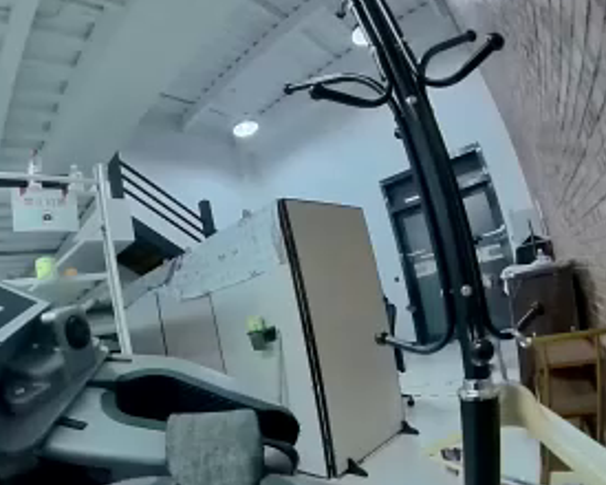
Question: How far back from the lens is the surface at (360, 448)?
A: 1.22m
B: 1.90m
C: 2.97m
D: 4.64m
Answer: B

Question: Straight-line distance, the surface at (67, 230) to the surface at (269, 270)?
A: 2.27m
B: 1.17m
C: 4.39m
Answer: B

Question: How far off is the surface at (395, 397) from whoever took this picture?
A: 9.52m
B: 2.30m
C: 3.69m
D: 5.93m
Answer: B

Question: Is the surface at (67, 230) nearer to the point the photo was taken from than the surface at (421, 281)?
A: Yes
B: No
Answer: A

